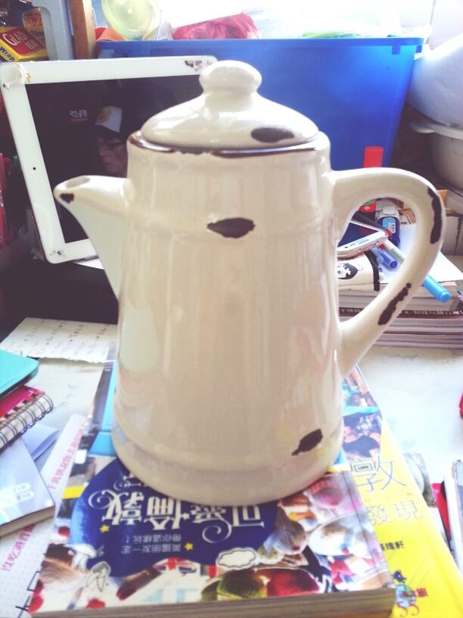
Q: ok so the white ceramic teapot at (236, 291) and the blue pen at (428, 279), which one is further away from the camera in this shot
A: blue pen
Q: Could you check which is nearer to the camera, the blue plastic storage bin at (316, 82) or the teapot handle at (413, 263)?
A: teapot handle
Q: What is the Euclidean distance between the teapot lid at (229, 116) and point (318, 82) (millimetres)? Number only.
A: 399
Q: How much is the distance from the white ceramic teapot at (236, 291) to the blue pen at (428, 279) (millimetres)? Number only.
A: 311
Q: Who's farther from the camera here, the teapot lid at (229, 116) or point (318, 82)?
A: point (318, 82)
